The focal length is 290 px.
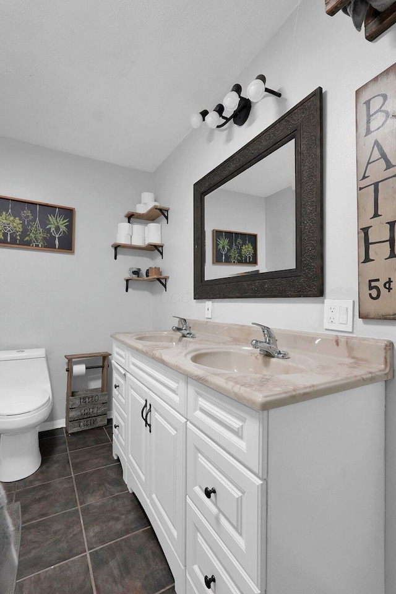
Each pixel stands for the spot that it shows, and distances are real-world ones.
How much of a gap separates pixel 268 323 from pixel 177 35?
4.97 feet

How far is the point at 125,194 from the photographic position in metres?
2.82

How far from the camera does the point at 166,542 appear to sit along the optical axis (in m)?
1.16

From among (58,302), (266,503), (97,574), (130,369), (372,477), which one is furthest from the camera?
(58,302)

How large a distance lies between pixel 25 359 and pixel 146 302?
3.77 feet

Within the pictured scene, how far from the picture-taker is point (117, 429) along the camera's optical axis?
6.18 feet

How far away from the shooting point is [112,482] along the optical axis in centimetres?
175

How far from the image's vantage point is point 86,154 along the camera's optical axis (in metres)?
2.60

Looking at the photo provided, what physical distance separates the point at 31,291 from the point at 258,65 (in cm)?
224

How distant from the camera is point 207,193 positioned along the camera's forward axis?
1.96 metres

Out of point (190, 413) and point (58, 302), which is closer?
point (190, 413)

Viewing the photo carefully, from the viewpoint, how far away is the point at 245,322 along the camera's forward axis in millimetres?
1627

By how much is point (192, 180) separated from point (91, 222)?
1.07 metres

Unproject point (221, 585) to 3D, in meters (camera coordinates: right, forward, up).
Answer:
(0.07, 0.81, -0.80)

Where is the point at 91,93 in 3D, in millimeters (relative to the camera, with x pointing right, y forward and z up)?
(-675, 1847, 1296)

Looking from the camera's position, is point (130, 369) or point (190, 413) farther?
point (130, 369)

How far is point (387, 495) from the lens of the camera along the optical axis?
37.1 inches

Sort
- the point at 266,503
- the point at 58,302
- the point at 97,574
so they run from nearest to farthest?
the point at 266,503, the point at 97,574, the point at 58,302

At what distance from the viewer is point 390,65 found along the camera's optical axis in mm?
938

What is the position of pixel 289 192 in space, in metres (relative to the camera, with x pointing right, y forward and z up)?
(0.42, 1.32, 0.48)

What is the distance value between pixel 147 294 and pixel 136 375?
145 cm

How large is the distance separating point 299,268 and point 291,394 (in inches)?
28.0

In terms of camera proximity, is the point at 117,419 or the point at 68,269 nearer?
the point at 117,419
